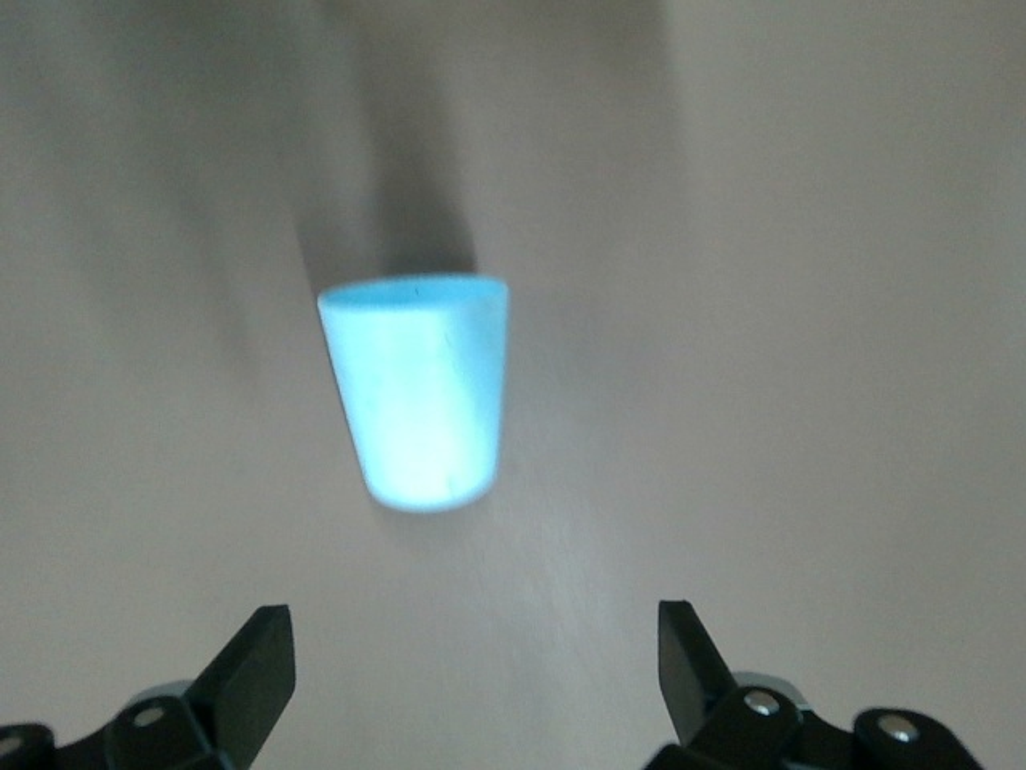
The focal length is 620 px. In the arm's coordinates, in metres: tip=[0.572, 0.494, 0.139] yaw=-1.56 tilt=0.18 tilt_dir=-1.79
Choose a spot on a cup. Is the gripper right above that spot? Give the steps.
Cup: pixel (414, 340)
Where the gripper would land: (449, 502)
Gap right in the image ~ -0.012 m
Gap up in the image ~ 0.066 m
Image right, in the arm's axes = (cos(yaw), sin(yaw)) = (cos(-1.56), sin(-1.56)) = (0.011, -1.000)
Image up, in the arm's axes = (-sin(yaw), cos(yaw)) = (1.000, 0.011)
Move = gap right * image right + gap up * image up = -0.012 * (0.011, -1.000) + 0.066 * (1.000, 0.011) = (0.066, 0.013) m
New position = tip + move = (0.572, 0.494) + (0.066, 0.013) = (0.638, 0.507) m
Distance to move = sqrt(0.066**2 + 0.013**2) = 0.067 m
Lined up (within 0.02 m)? 0.067 >= 0.02, so no
